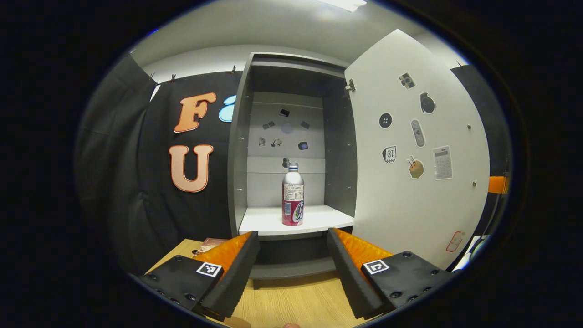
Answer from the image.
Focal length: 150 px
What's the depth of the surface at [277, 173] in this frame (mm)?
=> In camera coordinates, the surface at [277, 173] has a depth of 658 mm.
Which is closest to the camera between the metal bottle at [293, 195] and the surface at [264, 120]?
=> Between the metal bottle at [293, 195] and the surface at [264, 120], the one closer to the camera is the metal bottle at [293, 195].
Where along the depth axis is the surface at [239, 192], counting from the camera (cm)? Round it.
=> The distance between the lens and the surface at [239, 192] is 42 cm.
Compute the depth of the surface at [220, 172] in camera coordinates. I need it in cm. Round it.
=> Relative to the camera, the surface at [220, 172] sits at a depth of 76 cm.
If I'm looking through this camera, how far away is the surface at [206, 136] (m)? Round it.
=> The range from the camera to the surface at [206, 136] is 0.75 m.
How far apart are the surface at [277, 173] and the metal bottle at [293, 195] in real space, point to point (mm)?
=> The actual distance between the surface at [277, 173] and the metal bottle at [293, 195] is close to 269 mm.
